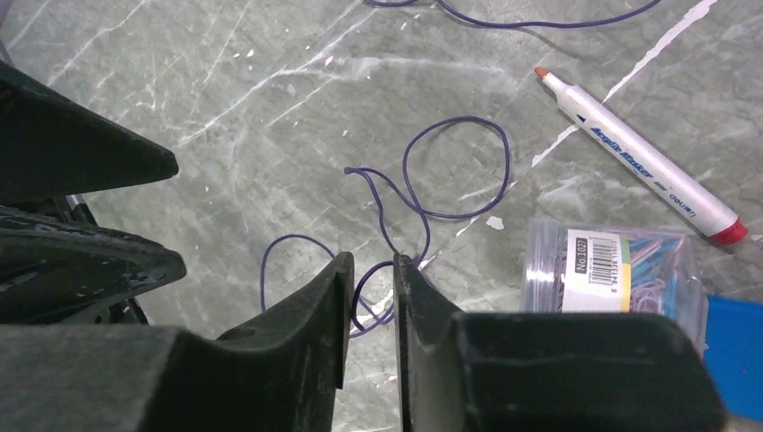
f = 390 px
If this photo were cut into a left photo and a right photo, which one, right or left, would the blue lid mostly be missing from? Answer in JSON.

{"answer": "left"}

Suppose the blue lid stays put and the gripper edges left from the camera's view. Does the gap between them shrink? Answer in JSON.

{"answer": "no"}

